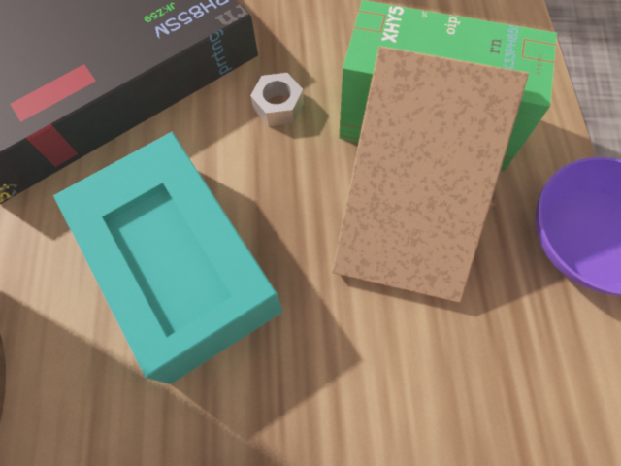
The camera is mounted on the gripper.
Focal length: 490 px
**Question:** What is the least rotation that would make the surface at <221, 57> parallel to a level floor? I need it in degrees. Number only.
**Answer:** 90

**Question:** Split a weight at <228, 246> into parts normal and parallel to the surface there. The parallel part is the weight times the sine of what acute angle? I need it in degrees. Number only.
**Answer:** 0

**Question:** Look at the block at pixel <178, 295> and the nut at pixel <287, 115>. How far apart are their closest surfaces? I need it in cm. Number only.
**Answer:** 3.7

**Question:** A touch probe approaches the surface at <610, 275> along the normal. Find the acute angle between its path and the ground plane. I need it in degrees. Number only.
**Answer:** 90

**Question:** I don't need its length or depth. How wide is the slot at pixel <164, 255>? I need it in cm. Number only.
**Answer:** 2.4

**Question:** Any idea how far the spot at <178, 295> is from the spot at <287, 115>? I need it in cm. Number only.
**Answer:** 9.0

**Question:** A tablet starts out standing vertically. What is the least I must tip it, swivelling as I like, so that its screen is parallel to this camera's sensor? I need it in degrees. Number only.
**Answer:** 68

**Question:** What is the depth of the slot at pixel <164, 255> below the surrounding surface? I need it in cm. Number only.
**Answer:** 0.4

